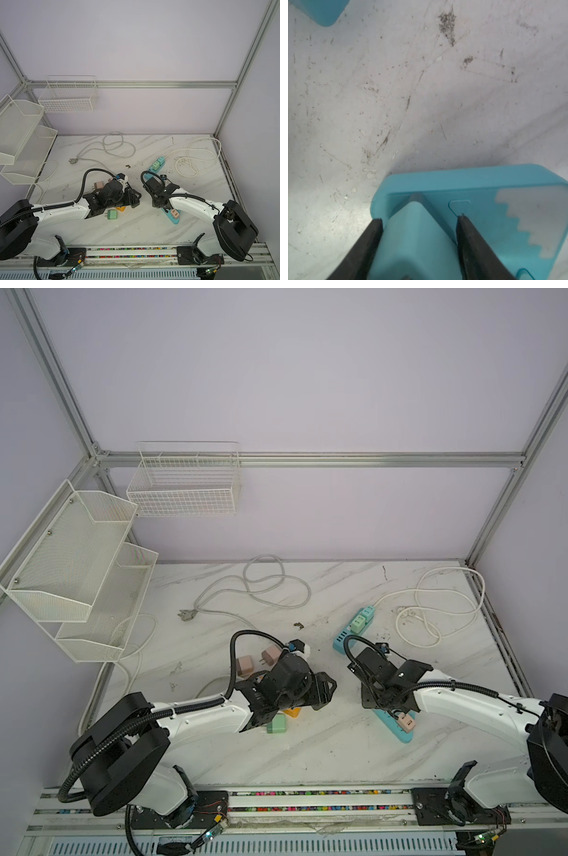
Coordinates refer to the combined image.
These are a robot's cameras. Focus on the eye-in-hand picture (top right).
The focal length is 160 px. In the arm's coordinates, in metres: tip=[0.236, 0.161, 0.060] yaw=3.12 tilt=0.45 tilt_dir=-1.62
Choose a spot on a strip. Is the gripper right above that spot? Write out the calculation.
Strip: at (487, 184)
Spot straight below the gripper: (415, 194)
Offset right in the image ≈ 0.045 m
Offset up in the image ≈ 0.021 m
Image right, in the arm's axes = (cos(yaw), sin(yaw)) = (cos(3.12), sin(3.12)) = (-1.000, 0.022)
Image up, in the arm's axes = (-sin(yaw), cos(yaw)) = (-0.022, -1.000)
Move = offset right × image right + offset up × image up = 0.045 × (-1.000, 0.022) + 0.021 × (-0.022, -1.000) = (-0.045, -0.020) m
Goal = tip + move = (0.236, 0.161) + (-0.045, -0.020) = (0.191, 0.141) m
Length of the move = √((-0.045)² + (-0.020)²) = 0.049 m
Lined up (within 0.02 m)? 0.049 ≥ 0.02, so no
